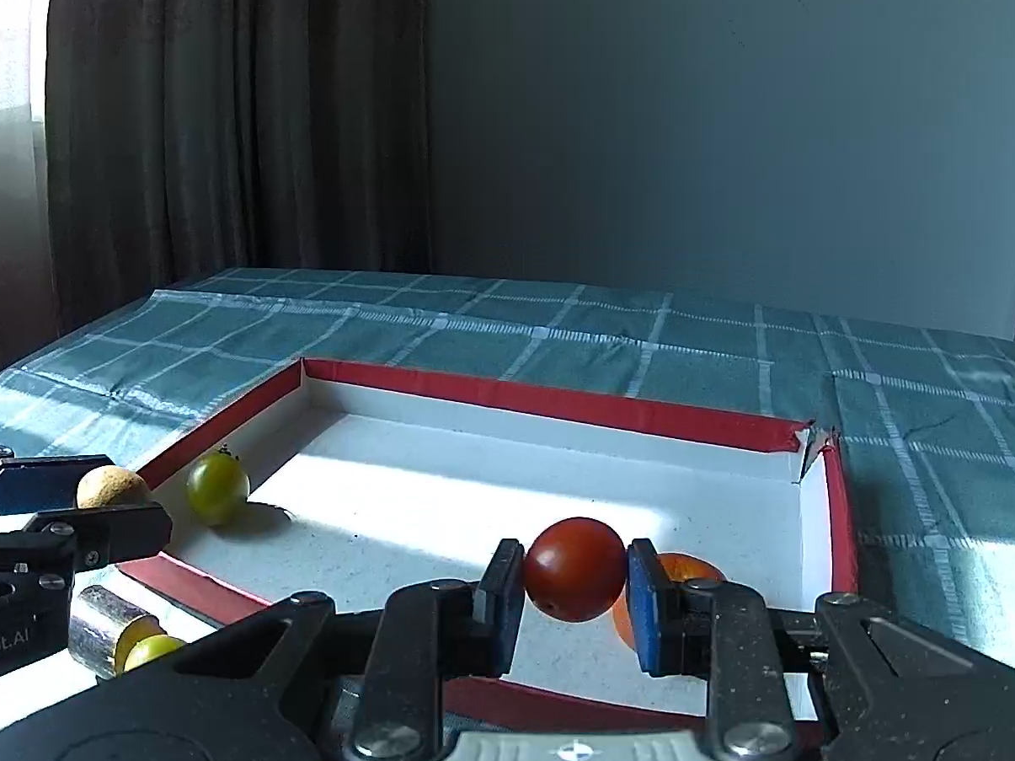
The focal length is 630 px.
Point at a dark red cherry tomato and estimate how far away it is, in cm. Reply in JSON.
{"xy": [575, 569], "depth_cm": 12.2}
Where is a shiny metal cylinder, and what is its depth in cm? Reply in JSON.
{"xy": [97, 626], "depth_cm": 17.1}
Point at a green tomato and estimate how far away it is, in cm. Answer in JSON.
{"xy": [217, 487], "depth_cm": 26.6}
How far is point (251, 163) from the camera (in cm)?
94.9
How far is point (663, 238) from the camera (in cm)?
115.5
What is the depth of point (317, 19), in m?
1.009
